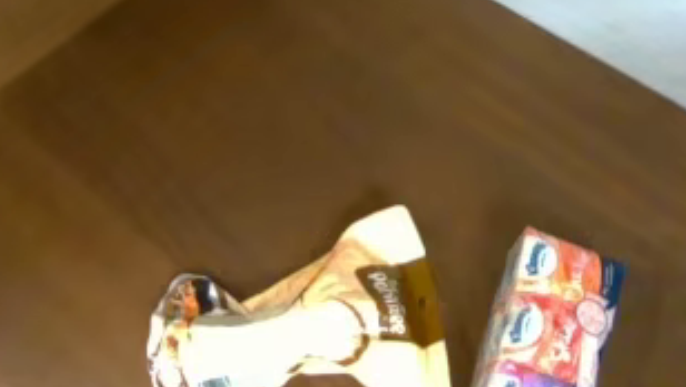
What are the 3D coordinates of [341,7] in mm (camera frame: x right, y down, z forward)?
(-4, -187, 739)

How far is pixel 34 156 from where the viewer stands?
614mm

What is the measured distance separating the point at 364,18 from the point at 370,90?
0.090 m

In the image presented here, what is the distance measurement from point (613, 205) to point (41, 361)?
48.1 centimetres

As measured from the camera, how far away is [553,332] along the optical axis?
50.9cm

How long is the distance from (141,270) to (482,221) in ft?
0.929

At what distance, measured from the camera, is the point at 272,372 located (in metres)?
0.510

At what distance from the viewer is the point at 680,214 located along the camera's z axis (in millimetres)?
641

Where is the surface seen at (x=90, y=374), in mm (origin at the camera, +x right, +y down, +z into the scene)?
(-189, 136, 518)

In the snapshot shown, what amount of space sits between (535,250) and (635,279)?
113 millimetres

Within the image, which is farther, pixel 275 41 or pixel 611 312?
pixel 275 41

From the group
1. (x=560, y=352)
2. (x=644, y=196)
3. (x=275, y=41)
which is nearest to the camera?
(x=560, y=352)

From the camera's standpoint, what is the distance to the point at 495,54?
0.721 m

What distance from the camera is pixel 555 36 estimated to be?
0.739 m

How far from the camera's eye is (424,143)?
658 millimetres

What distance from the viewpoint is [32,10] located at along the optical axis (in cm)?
63.4

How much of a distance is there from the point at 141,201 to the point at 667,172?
0.452 meters

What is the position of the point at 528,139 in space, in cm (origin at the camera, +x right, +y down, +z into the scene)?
(16.1, -4.8, 67.0)

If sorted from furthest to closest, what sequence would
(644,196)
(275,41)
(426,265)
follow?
(275,41) > (644,196) > (426,265)

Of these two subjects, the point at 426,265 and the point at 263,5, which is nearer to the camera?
the point at 426,265

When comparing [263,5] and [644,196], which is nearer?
[644,196]

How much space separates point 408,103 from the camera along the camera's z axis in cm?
68.1
